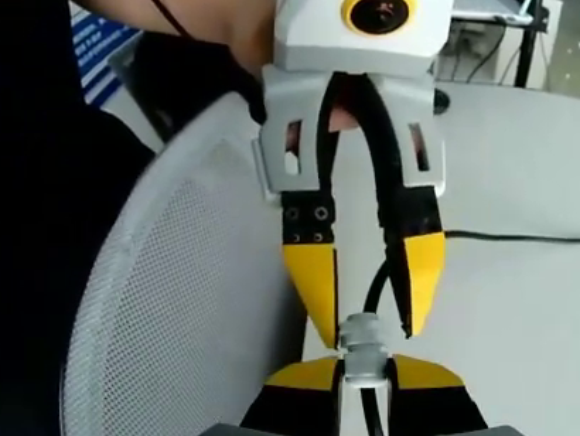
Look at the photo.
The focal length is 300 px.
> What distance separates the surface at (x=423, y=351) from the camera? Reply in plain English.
It's about 0.23 meters away.
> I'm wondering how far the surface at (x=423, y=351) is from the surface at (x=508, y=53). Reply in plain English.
Estimated: 2.02 meters.
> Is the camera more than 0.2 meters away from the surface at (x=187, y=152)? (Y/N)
Y
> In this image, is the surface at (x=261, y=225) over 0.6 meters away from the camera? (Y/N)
N
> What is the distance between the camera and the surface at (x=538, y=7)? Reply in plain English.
It's 0.32 meters away.
